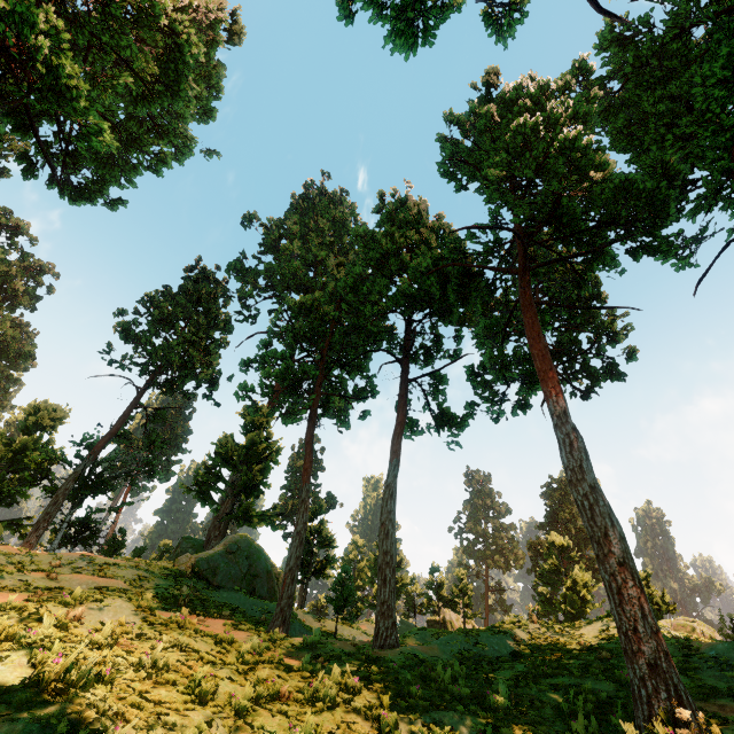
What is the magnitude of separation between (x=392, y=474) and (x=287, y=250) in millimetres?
29368

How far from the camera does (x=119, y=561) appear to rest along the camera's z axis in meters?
17.6

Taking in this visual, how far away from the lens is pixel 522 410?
2252 cm

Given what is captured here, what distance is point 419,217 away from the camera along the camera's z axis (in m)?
25.9

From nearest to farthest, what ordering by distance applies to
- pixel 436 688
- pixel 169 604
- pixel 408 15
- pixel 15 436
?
pixel 408 15 → pixel 436 688 → pixel 169 604 → pixel 15 436

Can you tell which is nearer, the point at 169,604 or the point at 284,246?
the point at 169,604

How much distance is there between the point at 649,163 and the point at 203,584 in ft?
97.4

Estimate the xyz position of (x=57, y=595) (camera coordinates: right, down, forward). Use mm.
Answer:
(-9257, 6853, 10992)

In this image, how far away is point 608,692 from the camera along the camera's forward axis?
916cm

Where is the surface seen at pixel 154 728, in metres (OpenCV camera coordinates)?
(-2.93, 4.98, 5.05)

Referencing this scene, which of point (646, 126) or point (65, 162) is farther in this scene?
point (65, 162)

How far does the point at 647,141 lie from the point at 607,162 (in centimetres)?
741

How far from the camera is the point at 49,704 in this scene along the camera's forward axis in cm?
442

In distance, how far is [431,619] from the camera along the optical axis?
42875 millimetres

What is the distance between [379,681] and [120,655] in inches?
220

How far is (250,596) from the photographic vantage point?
2016 centimetres

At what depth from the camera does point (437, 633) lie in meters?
18.2

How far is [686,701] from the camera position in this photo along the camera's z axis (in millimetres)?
6770

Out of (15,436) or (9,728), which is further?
(15,436)

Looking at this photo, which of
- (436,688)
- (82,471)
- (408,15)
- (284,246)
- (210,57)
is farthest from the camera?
(284,246)

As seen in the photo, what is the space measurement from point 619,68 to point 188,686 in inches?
1198

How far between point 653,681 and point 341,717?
6.00 metres

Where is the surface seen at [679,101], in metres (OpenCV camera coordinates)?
(15.14, -12.86, 17.78)
